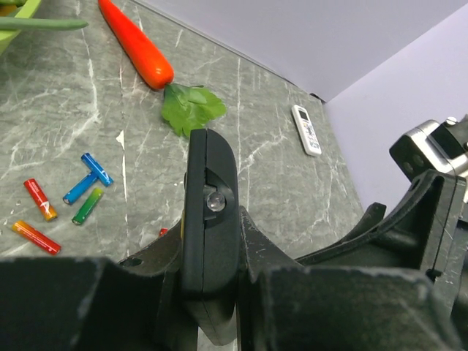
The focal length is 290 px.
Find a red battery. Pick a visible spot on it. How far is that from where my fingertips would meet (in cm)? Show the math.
Where the fingertips would meet: pixel (221, 211), depth: about 14.9 cm
Red battery: pixel (36, 193), depth: about 26.8 cm
Forward = object depth - fingertip depth = 26.8 - 14.9 = 11.9 cm
Right of the fingertips: about -18.0 cm
Down from the fingertips: about -0.2 cm
Distance = sqrt(forward^2 + right^2 + down^2) = sqrt(11.9^2 + (-18.0)^2 + (-0.2)^2) = 21.6 cm
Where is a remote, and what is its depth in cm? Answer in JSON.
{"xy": [309, 139], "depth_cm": 65.2}
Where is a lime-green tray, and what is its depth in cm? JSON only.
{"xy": [22, 14], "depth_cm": 26.1}
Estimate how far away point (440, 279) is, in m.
0.138
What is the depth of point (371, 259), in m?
0.148
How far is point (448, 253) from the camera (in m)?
0.137
